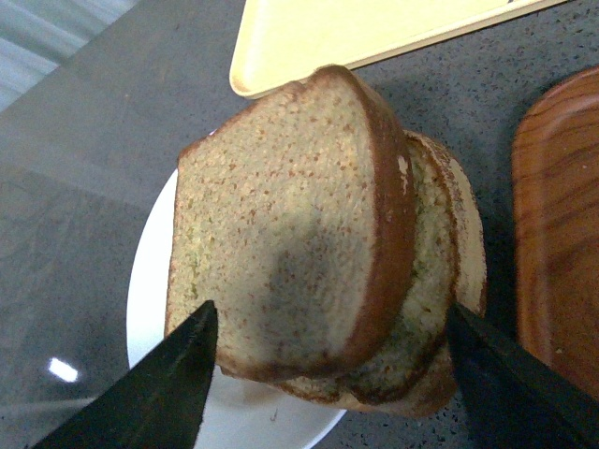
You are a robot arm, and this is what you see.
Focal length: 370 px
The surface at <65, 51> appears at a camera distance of 68 cm.
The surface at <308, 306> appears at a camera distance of 11 cm.
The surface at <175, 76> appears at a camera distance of 40 cm.
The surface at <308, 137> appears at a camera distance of 12 cm.
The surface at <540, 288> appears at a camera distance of 14 cm.
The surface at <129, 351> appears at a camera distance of 25 cm.
